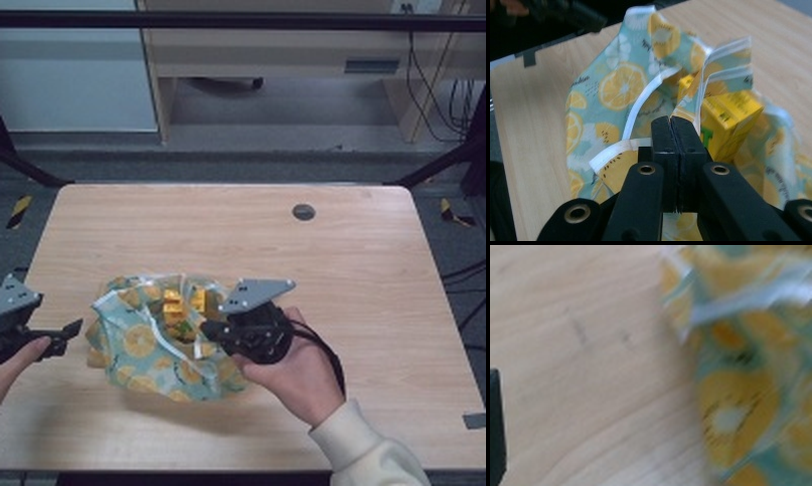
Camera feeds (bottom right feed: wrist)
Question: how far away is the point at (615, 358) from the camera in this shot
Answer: About 9.5 in

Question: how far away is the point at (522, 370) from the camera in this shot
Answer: About 9.5 in

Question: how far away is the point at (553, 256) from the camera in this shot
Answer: About 11.4 in

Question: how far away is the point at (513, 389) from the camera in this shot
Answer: About 9.3 in

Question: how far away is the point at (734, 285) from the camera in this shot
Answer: About 7.1 in

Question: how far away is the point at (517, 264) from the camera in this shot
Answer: About 11.3 in

